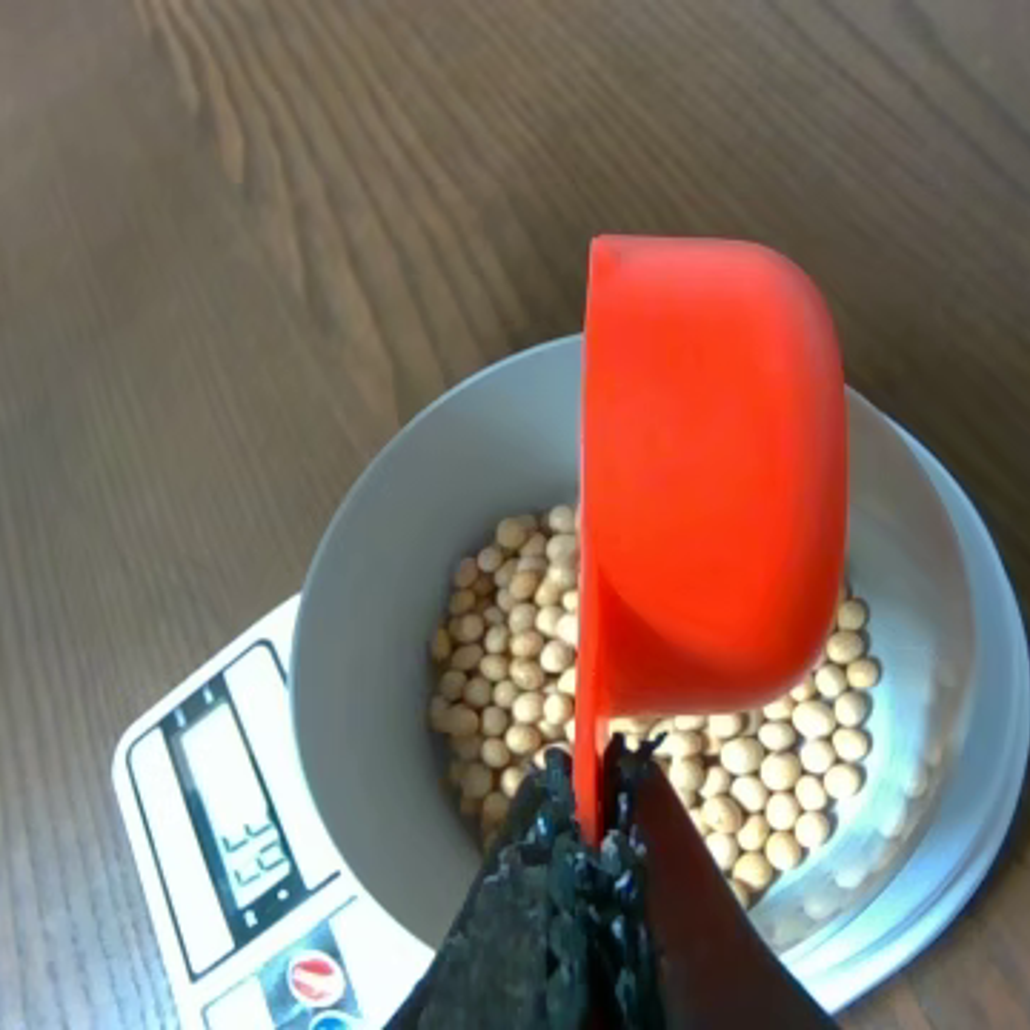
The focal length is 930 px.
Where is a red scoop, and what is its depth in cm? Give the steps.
Pixel: (710, 359)
Opposite edges: (581, 537), (842, 544)
Apparent size = √((842 - 581)² + (544 - 537)²) = 261 px
Actual size ≈ 2.6 cm
Depth = focal length × actual size / apparent size = 930 × 2.6 / 261 = 9.3 cm
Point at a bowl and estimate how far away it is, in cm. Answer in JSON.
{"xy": [476, 467], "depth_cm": 20.1}
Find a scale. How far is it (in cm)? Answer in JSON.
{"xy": [284, 948], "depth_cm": 21.9}
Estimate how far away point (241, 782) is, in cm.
24.0
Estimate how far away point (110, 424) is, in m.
0.336
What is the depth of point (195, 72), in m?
0.417
